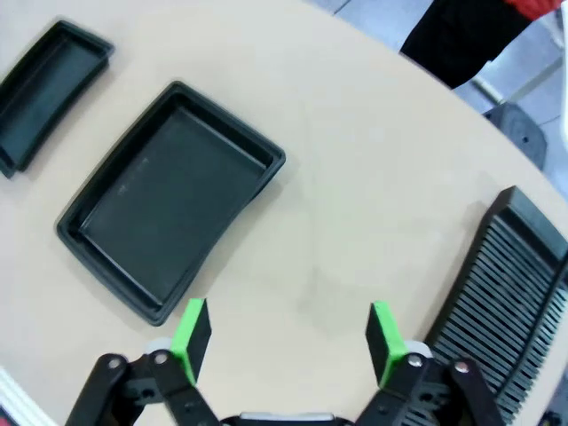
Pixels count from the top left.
Query: How far away from the viewer does the point at (101, 49) sit? Report lengths in centimeters. Roughly is fine.
Result: Somewhere near 29 centimetres.
Query: How far away from the viewer does the point at (191, 205) sit? Report lengths in centimeters. Roughly is fine.
Result: Somewhere near 29 centimetres.
Query: How far away from the viewer does the point at (534, 330) sit? Report lengths in centimeters. Roughly is fine.
Result: Somewhere near 27 centimetres.
